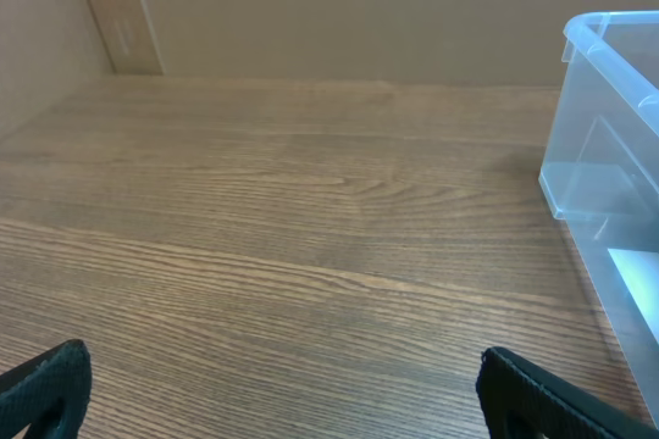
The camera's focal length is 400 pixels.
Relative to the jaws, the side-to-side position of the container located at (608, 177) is 205 millimeters to the right.
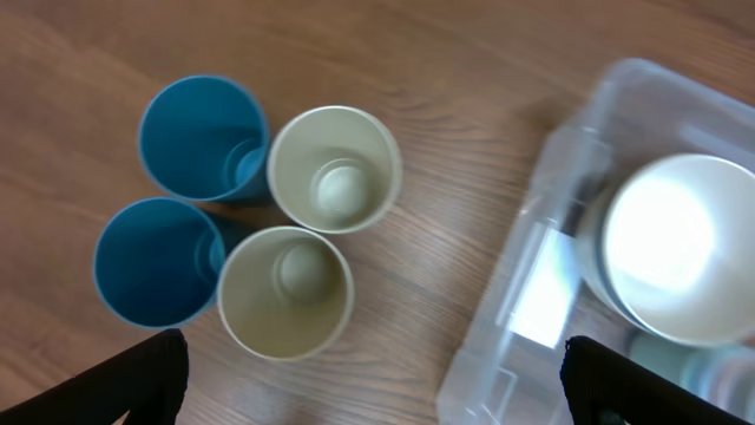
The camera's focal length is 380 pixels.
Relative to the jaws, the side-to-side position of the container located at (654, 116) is 258 millimeters to the right.
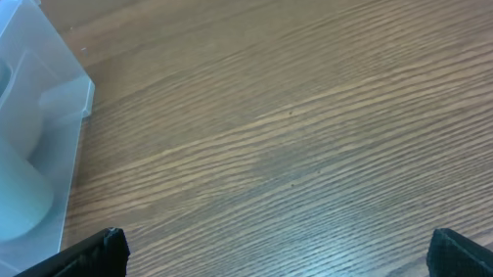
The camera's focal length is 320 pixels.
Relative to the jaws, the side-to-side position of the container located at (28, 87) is 218 millimeters to the left.
